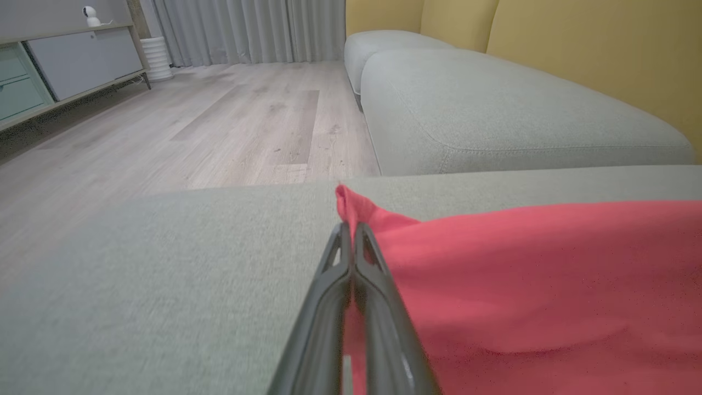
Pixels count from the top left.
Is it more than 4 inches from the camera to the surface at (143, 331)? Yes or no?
Yes.
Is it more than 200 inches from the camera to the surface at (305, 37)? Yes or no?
No.
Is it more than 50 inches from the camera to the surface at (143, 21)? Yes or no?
Yes.
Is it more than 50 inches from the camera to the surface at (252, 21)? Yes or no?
Yes.
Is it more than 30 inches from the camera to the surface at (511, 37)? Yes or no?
Yes.
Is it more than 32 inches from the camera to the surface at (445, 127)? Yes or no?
No.
